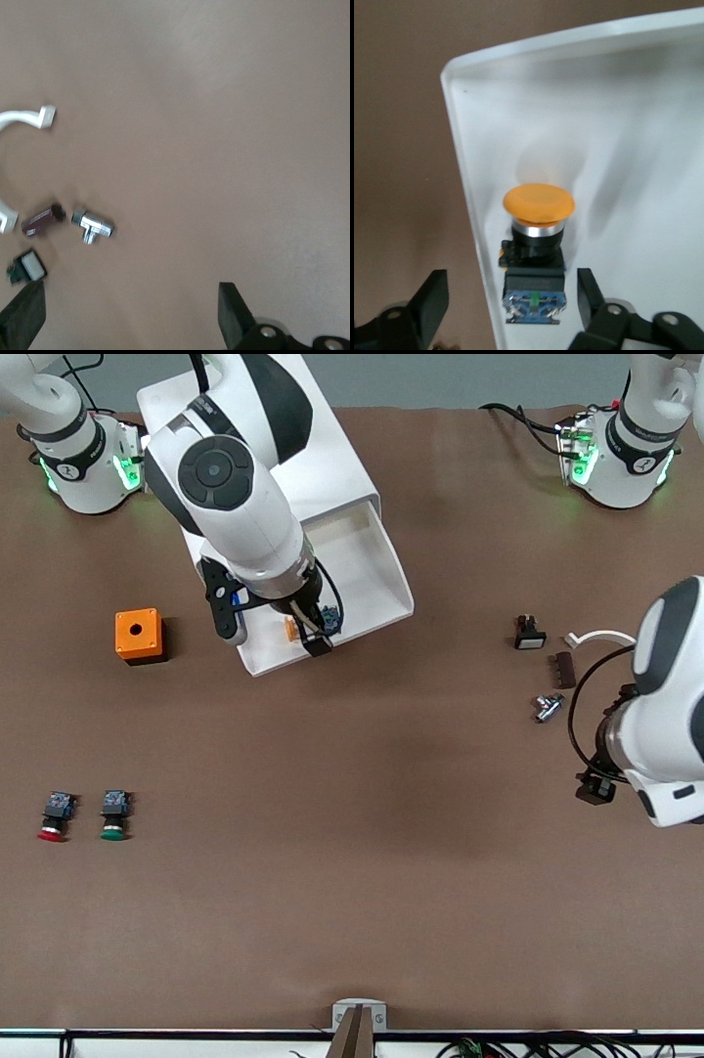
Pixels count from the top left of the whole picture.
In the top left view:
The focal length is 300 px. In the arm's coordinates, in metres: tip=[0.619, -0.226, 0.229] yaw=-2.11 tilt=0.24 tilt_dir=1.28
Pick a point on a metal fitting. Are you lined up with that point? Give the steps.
Metal fitting: at (92, 226)
Going straight down, the gripper lands at: (182, 208)
Offset right in the picture ≈ -0.121 m
Offset up in the picture ≈ -0.026 m
Picture right, in the arm's axes = (cos(yaw), sin(yaw)) = (cos(-2.11), sin(-2.11)) = (-0.513, -0.858)
Picture up, in the arm's axes = (-sin(yaw), cos(yaw)) = (0.858, -0.513)
Move = offset right × picture right + offset up × picture up = -0.121 × (-0.513, -0.858) + (-0.026) × (0.858, -0.513) = (0.040, 0.117) m
Goal = tip + move = (0.619, -0.226) + (0.040, 0.117) = (0.659, -0.109) m
Distance to move = √(0.040² + 0.117²) = 0.124 m
Lined up (within 0.02 m)? 0.124 ≥ 0.02, so no
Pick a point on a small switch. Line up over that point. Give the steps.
Small switch: at (28, 267)
Going straight down, the gripper lands at: (182, 208)
Offset right in the picture ≈ -0.225 m
Offset up in the picture ≈ -0.093 m
Picture right, in the arm's axes = (cos(yaw), sin(yaw)) = (cos(-2.11), sin(-2.11)) = (-0.513, -0.858)
Picture up, in the arm's axes = (-sin(yaw), cos(yaw)) = (0.858, -0.513)
Move = offset right × picture right + offset up × picture up = -0.225 × (-0.513, -0.858) + (-0.093) × (0.858, -0.513) = (0.036, 0.241) m
Goal = tip + move = (0.619, -0.226) + (0.036, 0.241) = (0.655, 0.015) m
Distance to move = √(0.036² + 0.241²) = 0.244 m
Lined up already (within 0.02 m)? 0.244 ≥ 0.02, so no
